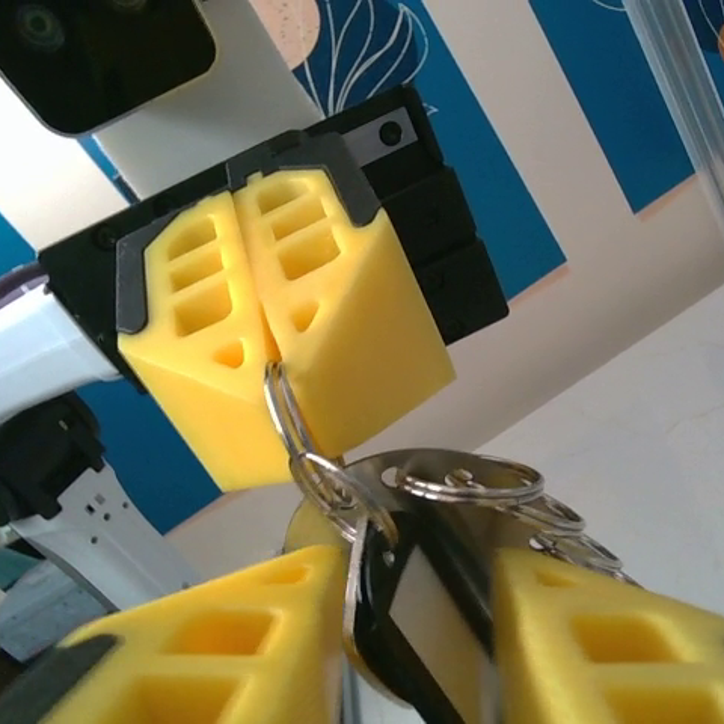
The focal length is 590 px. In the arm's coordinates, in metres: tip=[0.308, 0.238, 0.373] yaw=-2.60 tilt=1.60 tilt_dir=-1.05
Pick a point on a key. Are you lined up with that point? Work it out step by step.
Key: pixel (392, 643)
Spot straight below the gripper: (420, 573)
Gap right in the image ≈ -0.002 m
Gap up in the image ≈ -0.014 m
Image right, in the arm's axes = (cos(yaw), sin(yaw)) = (cos(-2.60), sin(-2.60)) = (-0.857, -0.516)
Image up, in the arm's axes = (-sin(yaw), cos(yaw)) = (0.516, -0.857)
Move = gap right × image right + gap up × image up = -0.002 × (-0.857, -0.516) + (-0.014) × (0.516, -0.857) = (-0.006, 0.013) m
New position = tip + move = (0.308, 0.238) + (-0.006, 0.013) = (0.302, 0.251) m
Length of the move = √((-0.006)² + 0.013²) = 0.014 m
Lined up (within 0.02 m)? 0.014 < 0.02, so yes
